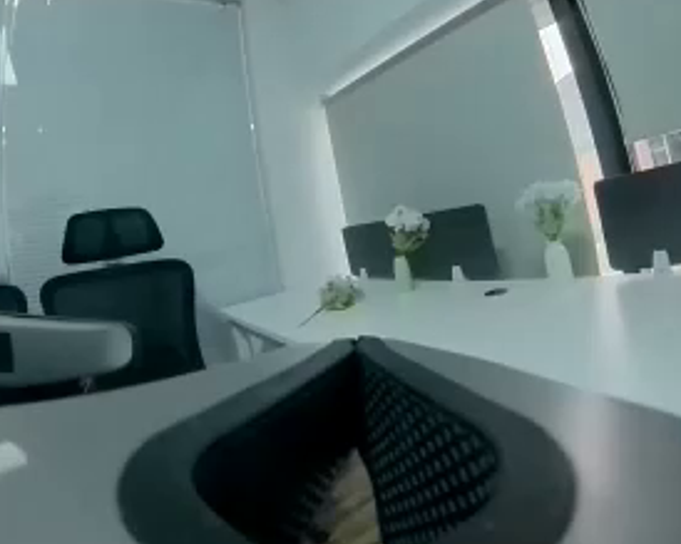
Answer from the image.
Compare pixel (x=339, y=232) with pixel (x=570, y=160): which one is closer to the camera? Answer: pixel (x=570, y=160)
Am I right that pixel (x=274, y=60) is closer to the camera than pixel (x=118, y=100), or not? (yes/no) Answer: no
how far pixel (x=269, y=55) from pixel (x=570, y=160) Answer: around 5.2 feet
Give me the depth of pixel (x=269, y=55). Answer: around 5.8 feet
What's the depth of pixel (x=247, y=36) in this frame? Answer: around 5.6 feet
